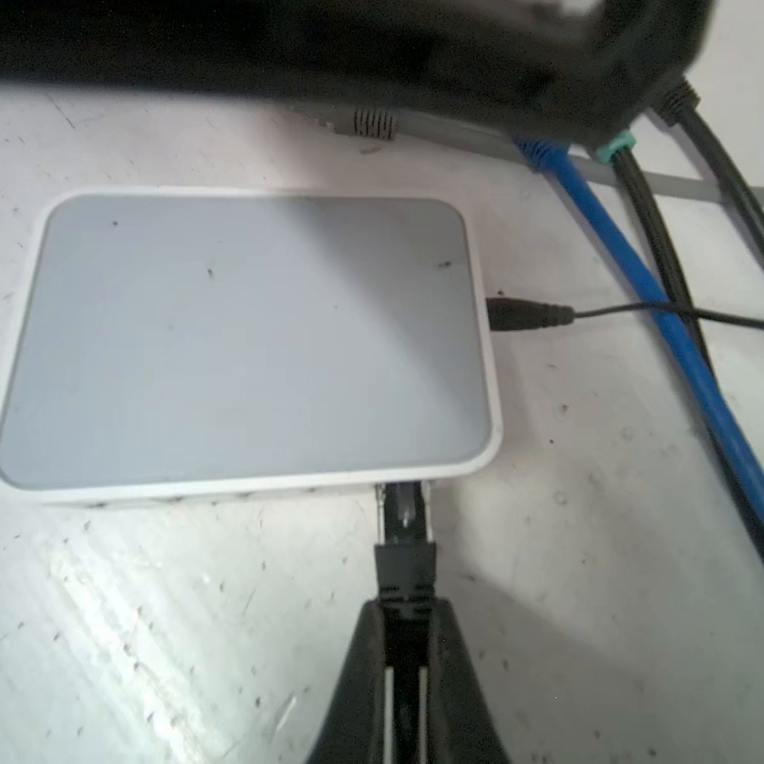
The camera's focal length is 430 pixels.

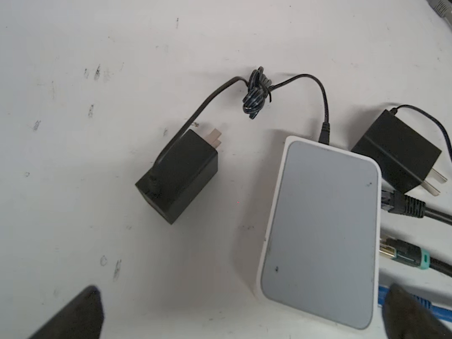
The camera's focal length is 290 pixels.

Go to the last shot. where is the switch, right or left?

right

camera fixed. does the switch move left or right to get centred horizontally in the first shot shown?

right

